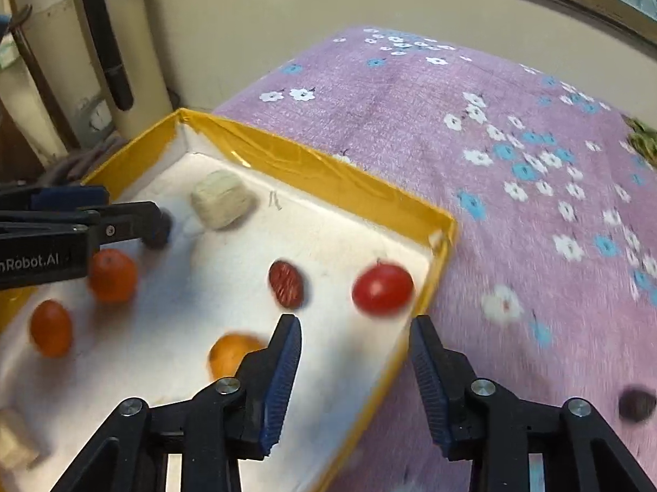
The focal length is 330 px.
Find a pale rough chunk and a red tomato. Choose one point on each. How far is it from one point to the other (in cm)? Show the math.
Pale rough chunk: at (220, 197), depth ≈ 19.4 cm
Red tomato: at (382, 290), depth ≈ 16.6 cm
Gap in the image plane ≈ 11.0 cm
Depth gap = 19.4 − 16.6 = 2.8 cm
Distance = √(gap in the image plane² + depth gap²) = √(11.0² + 2.8²) = 11.4 cm
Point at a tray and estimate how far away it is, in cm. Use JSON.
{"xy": [326, 216], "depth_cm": 21.8}
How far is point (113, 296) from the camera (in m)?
0.16
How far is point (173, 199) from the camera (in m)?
0.22
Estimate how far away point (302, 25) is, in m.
1.12
